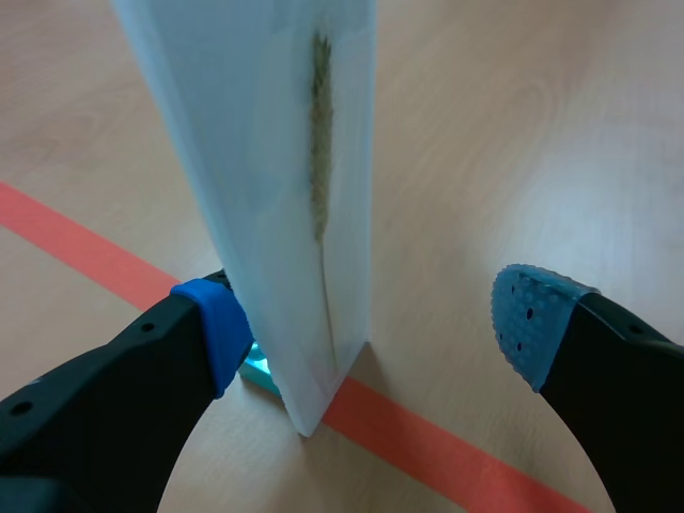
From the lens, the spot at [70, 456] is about 0.065 m away.
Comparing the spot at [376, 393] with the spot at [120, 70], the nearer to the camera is the spot at [376, 393].
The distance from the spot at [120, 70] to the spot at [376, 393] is 0.271 m.
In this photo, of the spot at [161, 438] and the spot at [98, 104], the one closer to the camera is the spot at [161, 438].
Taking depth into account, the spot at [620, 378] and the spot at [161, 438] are 0.096 m apart.
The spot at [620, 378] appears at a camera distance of 0.084 m.
